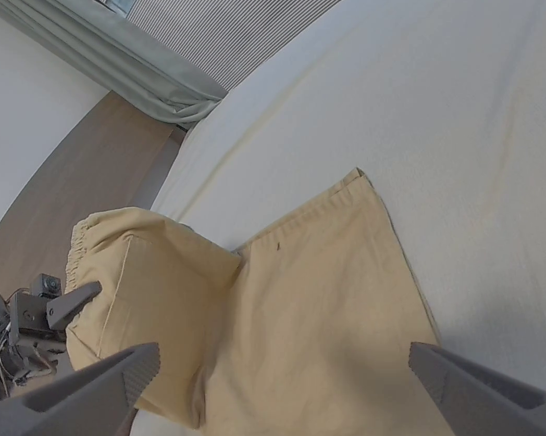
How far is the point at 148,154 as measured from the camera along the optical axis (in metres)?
1.199

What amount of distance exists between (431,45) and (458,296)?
33.9cm

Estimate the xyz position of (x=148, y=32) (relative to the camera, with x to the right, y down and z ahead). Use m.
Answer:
(-0.619, -0.903, 1.087)

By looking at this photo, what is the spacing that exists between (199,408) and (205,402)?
0.010m

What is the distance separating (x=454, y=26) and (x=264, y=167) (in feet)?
1.230

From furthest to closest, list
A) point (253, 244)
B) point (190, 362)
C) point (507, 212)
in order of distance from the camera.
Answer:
point (253, 244), point (190, 362), point (507, 212)

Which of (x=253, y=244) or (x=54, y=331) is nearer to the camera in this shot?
(x=54, y=331)

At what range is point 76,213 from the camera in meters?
0.905

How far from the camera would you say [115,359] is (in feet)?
0.234

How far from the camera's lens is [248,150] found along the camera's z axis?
0.575 meters

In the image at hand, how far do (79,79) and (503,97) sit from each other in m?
1.605

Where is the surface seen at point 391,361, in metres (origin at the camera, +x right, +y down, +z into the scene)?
(0.083, 0.102, 0.166)

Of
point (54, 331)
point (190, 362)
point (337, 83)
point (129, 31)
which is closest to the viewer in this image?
point (54, 331)

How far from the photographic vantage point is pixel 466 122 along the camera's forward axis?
0.678 ft

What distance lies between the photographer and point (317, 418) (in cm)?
18.2

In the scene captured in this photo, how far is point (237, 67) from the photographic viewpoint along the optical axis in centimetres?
120.3

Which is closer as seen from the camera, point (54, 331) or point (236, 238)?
point (54, 331)

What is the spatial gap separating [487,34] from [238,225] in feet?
1.454

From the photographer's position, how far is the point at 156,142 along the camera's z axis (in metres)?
1.247

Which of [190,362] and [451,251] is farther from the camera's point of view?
[190,362]

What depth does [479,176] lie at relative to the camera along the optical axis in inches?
6.98

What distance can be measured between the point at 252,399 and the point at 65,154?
3.861 feet

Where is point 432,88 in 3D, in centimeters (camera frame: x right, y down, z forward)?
(18.2, -14.8, 26.0)
